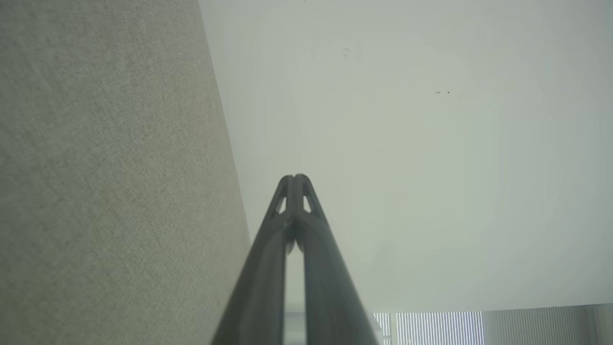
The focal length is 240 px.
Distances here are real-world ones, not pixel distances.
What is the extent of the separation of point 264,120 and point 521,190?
87.2 cm

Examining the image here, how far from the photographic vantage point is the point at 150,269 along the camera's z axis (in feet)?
0.664

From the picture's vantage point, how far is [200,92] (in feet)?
1.037

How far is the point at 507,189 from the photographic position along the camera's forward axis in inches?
30.00

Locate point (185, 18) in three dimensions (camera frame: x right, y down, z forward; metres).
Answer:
(-0.145, -0.175, 0.280)

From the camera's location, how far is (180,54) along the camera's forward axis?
265 millimetres

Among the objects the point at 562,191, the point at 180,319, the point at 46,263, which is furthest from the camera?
the point at 562,191

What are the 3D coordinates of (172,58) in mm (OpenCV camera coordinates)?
(-140, -111, 246)

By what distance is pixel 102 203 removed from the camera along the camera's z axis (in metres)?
0.157

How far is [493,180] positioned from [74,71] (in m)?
0.977

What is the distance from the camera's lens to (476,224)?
2.775 ft

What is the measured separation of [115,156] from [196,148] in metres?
0.128

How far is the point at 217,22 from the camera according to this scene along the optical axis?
0.517m

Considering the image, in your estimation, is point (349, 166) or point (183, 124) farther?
point (349, 166)

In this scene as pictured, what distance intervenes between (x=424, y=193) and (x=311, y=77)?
53.0 centimetres

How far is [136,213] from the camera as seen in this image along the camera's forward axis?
0.617ft

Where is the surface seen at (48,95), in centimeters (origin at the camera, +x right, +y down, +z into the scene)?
(-14.1, -3.7, 12.2)

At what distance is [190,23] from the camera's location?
11.53 inches

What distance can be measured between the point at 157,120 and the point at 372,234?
829mm

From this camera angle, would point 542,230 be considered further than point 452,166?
Yes

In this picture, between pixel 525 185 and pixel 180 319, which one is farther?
pixel 525 185

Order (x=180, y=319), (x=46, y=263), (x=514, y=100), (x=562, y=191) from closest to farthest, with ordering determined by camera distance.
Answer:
(x=46, y=263) < (x=180, y=319) < (x=514, y=100) < (x=562, y=191)

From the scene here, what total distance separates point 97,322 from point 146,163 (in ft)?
0.395
